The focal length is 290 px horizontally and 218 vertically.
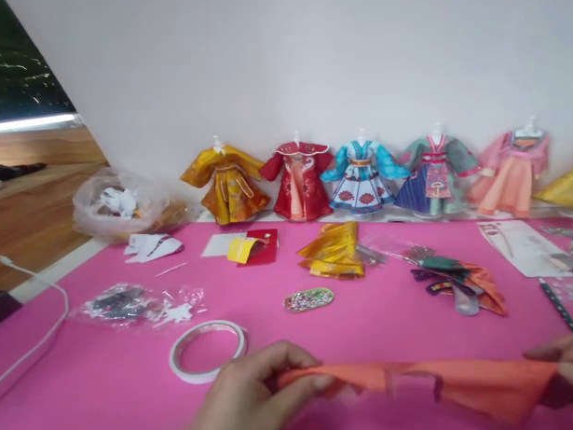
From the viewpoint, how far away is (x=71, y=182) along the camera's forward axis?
70.4 centimetres

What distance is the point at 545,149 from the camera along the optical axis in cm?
51.0

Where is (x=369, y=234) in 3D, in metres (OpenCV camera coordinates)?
(0.176, 0.052, 0.598)

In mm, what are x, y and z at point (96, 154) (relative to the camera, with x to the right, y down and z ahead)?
(-479, -205, 769)

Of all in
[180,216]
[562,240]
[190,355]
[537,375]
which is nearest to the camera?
[537,375]

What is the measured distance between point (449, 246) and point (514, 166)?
0.251 meters

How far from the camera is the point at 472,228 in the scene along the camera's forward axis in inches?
23.05

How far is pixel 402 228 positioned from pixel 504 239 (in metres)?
0.189

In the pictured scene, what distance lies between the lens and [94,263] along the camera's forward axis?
0.628 metres

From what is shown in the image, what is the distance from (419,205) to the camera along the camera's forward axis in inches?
24.42

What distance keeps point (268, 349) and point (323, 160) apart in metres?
0.511

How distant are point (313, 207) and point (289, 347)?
0.460 metres

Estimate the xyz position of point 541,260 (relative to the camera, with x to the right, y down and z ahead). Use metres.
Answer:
(0.432, 0.102, 0.465)

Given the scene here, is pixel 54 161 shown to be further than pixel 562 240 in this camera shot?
Yes

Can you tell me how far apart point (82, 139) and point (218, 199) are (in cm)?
41.5

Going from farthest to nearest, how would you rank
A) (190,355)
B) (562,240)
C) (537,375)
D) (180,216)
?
1. (180,216)
2. (562,240)
3. (190,355)
4. (537,375)

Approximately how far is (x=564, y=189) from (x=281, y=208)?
571 millimetres

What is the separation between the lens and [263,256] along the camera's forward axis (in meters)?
0.579

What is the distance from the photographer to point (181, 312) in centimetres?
45.2

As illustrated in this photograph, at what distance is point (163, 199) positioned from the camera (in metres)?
0.685

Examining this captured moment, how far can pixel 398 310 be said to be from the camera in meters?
0.412

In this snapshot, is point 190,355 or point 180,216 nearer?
point 190,355
